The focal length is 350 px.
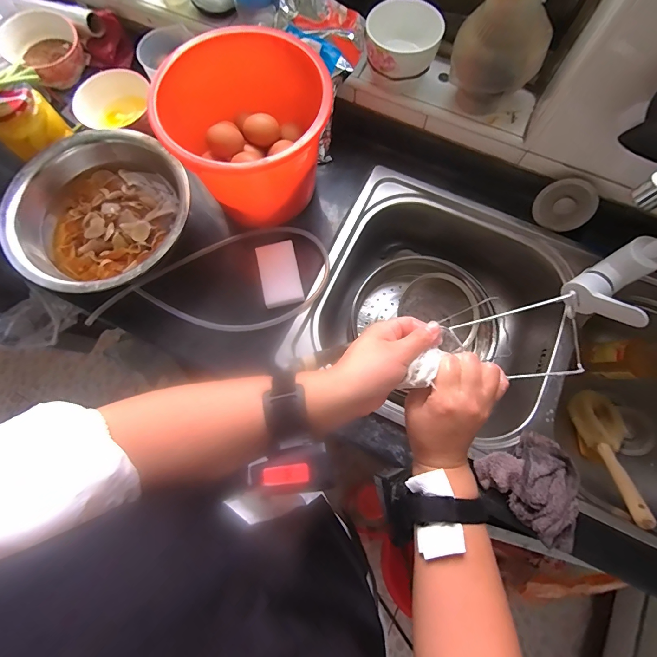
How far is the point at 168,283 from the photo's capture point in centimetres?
59.4

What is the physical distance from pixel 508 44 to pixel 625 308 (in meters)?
0.36

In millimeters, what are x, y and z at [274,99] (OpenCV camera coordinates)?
(-83, -352, 534)

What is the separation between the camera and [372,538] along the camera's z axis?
1.23 metres

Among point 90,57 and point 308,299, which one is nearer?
point 308,299

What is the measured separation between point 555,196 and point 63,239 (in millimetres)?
790

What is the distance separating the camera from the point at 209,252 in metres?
0.60

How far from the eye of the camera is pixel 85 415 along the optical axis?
27.6 cm

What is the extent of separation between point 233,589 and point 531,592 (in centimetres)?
96.5

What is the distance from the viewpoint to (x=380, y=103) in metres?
0.58

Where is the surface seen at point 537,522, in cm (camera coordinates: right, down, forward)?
(26.9, 24.8, 45.5)

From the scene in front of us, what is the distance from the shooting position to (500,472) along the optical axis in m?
0.47

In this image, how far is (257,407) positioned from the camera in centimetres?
30.1

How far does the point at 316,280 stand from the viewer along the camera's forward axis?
1.848ft

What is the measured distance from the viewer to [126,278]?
0.49 meters

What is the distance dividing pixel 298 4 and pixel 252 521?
0.69m

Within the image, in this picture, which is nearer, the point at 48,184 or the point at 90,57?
the point at 48,184

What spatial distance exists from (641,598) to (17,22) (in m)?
2.20

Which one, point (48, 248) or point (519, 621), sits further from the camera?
point (519, 621)

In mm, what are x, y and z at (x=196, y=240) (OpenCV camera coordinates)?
(-219, -147, 586)

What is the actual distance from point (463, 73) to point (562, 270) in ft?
1.16

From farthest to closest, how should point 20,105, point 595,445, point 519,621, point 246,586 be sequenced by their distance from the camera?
point 519,621, point 595,445, point 20,105, point 246,586

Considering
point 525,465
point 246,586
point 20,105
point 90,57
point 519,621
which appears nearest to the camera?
point 246,586
